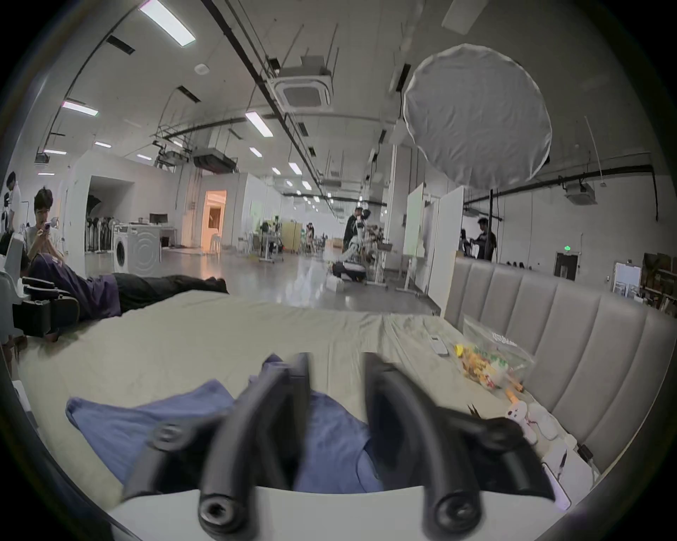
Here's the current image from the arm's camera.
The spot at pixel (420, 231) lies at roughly 3.64 m from the camera.
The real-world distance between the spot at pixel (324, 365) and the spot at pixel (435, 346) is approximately 0.44 m.
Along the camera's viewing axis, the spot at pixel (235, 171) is 6.38 m out.
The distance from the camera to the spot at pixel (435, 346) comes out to 0.68 m.
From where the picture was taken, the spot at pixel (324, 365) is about 0.55 m away.
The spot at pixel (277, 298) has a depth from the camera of 2.67 m.
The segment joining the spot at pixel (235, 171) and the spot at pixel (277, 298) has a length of 6.38 m.
